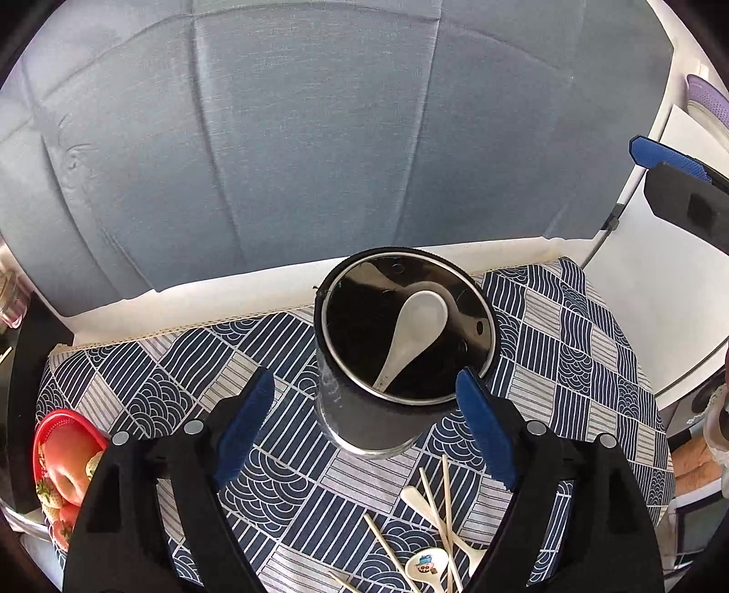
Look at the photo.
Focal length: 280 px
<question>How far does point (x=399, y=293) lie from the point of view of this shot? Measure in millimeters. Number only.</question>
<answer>195</answer>
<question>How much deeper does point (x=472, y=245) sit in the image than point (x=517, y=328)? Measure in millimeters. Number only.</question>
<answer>80</answer>
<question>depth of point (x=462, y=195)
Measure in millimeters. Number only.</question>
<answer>338</answer>
